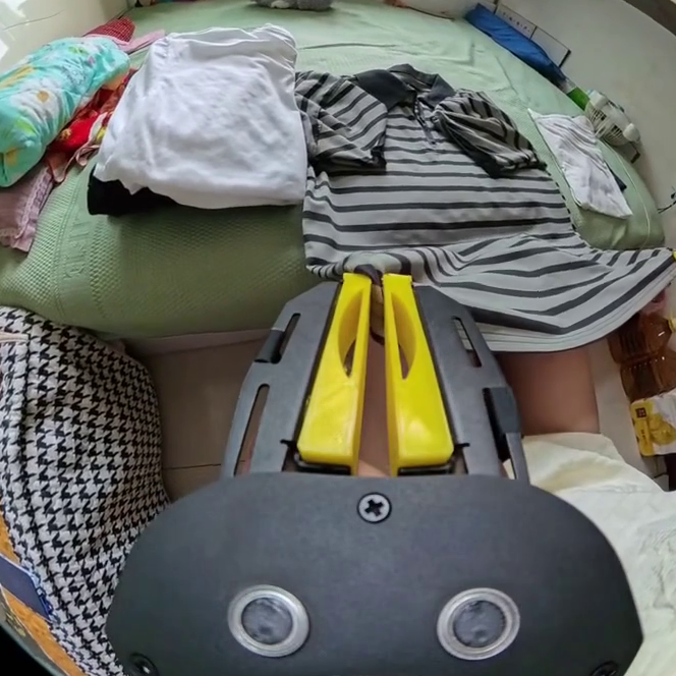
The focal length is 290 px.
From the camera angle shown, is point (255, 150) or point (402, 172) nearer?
point (255, 150)

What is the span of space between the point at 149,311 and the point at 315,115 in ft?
1.36

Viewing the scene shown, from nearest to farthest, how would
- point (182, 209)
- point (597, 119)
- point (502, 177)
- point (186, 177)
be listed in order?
point (186, 177), point (182, 209), point (502, 177), point (597, 119)

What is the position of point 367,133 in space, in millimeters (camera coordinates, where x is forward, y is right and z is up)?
(430, 43, 365)

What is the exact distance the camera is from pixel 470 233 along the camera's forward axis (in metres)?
0.40

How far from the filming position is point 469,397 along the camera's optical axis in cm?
7.5

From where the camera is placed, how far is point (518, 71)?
2.166 feet

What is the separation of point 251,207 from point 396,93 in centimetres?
39.4

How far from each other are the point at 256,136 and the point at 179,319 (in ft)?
0.91

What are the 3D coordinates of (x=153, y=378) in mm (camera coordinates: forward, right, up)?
(744, -532, -130)

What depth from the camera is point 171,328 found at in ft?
1.35

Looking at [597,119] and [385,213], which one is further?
[597,119]

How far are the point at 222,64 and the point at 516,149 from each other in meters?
0.60

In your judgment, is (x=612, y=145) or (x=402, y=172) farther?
(x=612, y=145)

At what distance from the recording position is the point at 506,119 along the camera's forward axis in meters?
0.46

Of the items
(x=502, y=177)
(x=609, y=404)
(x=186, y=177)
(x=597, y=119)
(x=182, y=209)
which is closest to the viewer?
(x=186, y=177)

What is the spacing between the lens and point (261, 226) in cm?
37.5

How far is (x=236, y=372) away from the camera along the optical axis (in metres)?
0.78

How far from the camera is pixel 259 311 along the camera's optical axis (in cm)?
41.3

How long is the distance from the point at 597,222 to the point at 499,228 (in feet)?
1.18

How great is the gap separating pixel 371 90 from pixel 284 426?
0.64 m

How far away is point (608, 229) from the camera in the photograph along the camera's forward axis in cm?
47.3

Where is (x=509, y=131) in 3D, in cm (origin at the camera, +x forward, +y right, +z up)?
(43.8, 36.5, 44.1)
